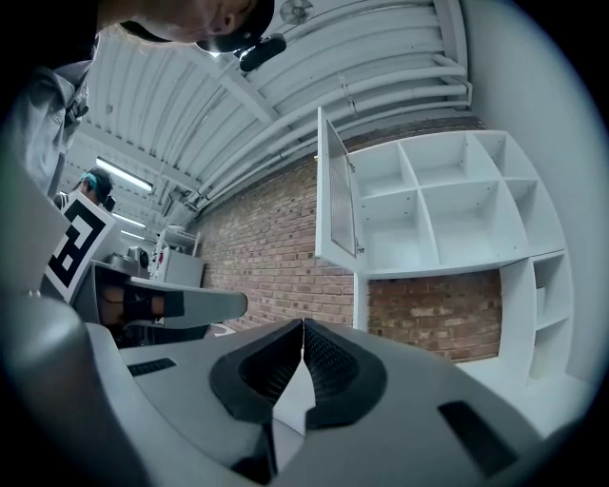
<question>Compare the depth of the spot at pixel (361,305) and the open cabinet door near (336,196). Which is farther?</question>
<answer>the spot at pixel (361,305)</answer>
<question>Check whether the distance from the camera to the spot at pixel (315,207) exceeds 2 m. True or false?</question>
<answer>false</answer>
